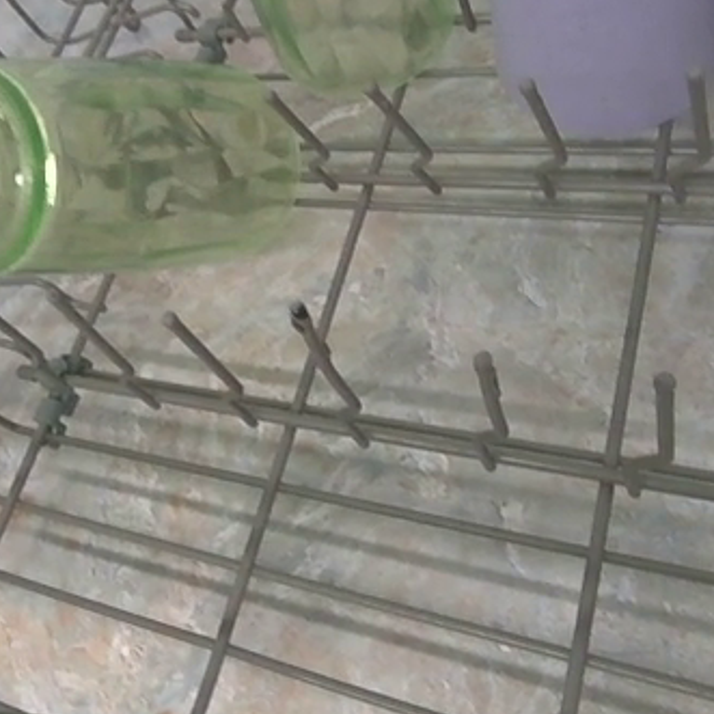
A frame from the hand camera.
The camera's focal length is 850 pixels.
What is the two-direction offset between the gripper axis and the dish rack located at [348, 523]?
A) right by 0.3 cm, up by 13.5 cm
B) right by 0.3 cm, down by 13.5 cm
B
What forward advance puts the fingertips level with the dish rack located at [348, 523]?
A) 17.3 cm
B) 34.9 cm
A
